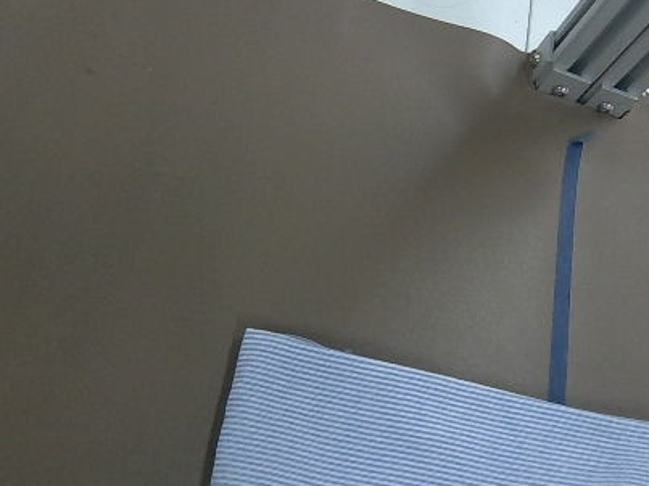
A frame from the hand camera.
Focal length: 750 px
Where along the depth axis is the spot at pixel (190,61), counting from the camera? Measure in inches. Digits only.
16.3
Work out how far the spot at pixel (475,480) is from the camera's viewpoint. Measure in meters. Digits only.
0.353
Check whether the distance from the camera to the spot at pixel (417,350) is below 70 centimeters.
Yep.
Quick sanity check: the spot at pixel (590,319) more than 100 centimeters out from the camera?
Nope.
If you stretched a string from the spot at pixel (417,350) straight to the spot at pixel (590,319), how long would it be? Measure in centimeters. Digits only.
10.5
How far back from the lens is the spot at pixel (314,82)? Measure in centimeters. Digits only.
42.9
